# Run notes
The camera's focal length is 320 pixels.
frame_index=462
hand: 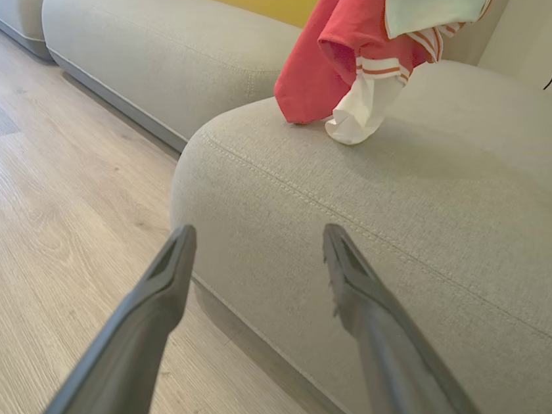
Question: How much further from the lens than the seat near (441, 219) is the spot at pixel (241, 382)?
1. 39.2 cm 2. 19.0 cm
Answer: 2

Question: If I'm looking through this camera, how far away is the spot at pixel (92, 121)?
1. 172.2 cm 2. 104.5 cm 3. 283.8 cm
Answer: 2

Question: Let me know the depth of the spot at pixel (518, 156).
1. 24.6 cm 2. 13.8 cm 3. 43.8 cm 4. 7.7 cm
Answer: 3

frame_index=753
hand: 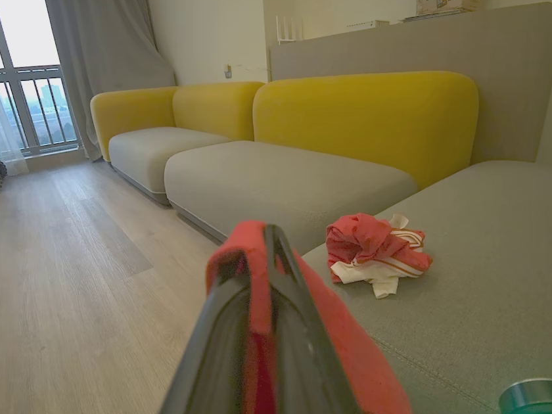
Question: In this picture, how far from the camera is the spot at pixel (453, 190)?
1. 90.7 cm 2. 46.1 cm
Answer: 1

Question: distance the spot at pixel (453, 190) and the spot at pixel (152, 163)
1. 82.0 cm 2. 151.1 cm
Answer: 2

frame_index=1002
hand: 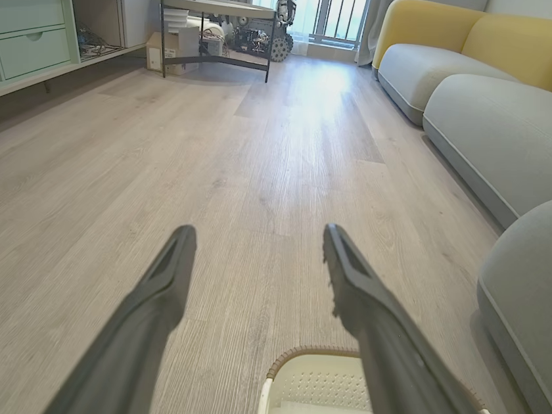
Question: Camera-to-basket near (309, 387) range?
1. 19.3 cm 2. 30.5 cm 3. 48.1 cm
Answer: 3

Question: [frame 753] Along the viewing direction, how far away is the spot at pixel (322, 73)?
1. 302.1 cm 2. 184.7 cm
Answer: 2

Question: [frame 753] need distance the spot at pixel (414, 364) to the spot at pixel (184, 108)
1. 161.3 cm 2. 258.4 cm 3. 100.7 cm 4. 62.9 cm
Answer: 2

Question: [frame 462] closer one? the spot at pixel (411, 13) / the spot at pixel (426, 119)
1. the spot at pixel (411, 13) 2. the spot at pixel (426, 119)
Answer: 1

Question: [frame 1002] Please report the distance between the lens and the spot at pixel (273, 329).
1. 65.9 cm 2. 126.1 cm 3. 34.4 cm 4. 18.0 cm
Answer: 1

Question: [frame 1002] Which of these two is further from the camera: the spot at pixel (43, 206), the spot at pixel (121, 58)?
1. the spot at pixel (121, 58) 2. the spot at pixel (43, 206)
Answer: 1

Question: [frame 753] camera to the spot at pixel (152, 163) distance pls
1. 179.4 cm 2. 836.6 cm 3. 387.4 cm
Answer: 1

